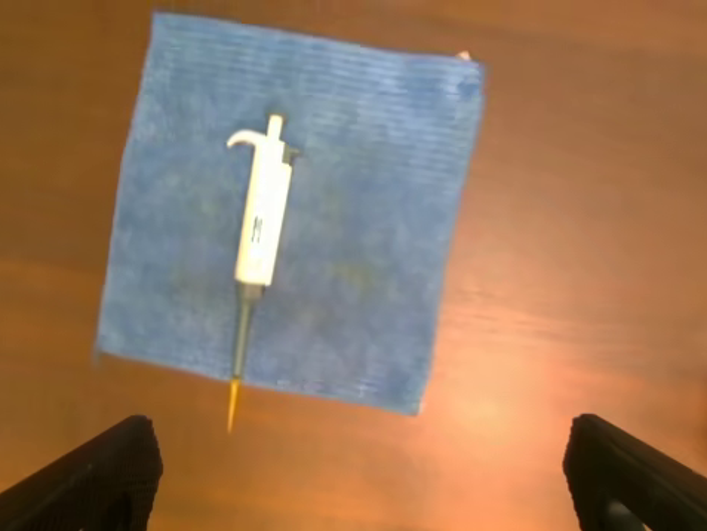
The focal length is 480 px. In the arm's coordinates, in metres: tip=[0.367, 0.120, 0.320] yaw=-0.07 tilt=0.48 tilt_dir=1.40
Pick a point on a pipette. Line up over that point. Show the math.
Pipette: pixel (263, 223)
Going straight down, the gripper lands at: (354, 313)
Error right in the picture ≈ -0.077 m
Error up in the picture ≈ 0.075 m
Picture right, in the arm's axes = (cos(yaw), sin(yaw)) = (cos(-0.07), sin(-0.07)) = (0.998, -0.070)
Picture up, in the arm's axes = (-sin(yaw), cos(yaw)) = (0.070, 0.998)
Move = error right · picture right + error up · picture up = -0.077 · (0.998, -0.070) + 0.075 · (0.070, 0.998) = (-0.072, 0.080) m
Goal = tip + move = (0.367, 0.120) + (-0.072, 0.080) = (0.295, 0.200) m
Distance to move = √((-0.072)² + 0.080²) = 0.108 m
Already lined up (within 0.02 m)? 0.108 ≥ 0.02, so no
